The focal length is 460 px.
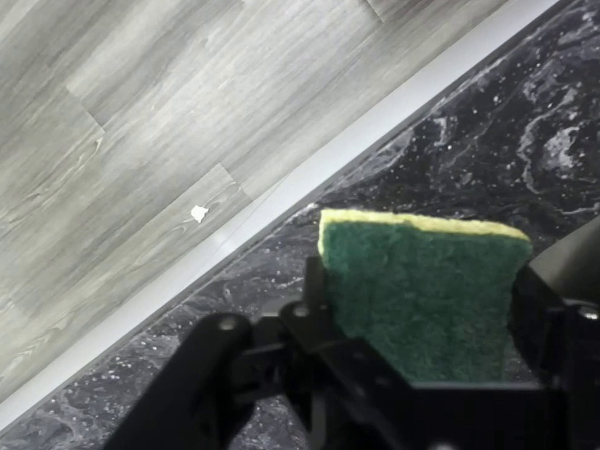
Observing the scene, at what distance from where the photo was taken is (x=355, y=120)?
1111 mm

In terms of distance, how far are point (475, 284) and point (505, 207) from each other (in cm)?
7.1

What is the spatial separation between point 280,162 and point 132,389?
94.2 centimetres

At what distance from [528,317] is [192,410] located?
10.3 cm

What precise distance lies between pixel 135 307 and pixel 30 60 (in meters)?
0.710

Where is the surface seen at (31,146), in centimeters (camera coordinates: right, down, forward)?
(-71.7, -21.1, 129.2)

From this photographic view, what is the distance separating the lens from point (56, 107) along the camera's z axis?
49.01 inches

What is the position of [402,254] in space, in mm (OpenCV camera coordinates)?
(35, 10, 153)

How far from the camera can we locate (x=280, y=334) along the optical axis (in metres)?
0.118

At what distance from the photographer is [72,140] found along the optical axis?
1266 mm

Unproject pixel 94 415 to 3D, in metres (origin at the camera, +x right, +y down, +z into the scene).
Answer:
(-0.119, 0.111, 0.277)

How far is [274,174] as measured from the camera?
1.186m

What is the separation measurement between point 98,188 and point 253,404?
130.2 cm

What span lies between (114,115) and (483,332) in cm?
123.6

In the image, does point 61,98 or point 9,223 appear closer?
point 61,98

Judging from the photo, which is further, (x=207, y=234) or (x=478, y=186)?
(x=207, y=234)

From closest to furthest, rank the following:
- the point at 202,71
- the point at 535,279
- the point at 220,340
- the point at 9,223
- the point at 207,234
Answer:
the point at 220,340, the point at 535,279, the point at 202,71, the point at 207,234, the point at 9,223

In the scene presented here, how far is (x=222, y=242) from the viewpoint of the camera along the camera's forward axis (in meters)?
1.267

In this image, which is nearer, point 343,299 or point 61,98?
point 343,299

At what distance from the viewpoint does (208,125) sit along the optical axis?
46.57 inches

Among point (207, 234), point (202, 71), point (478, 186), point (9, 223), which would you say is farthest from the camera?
point (9, 223)

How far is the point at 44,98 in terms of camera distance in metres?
1.243

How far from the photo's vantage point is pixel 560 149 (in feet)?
0.646
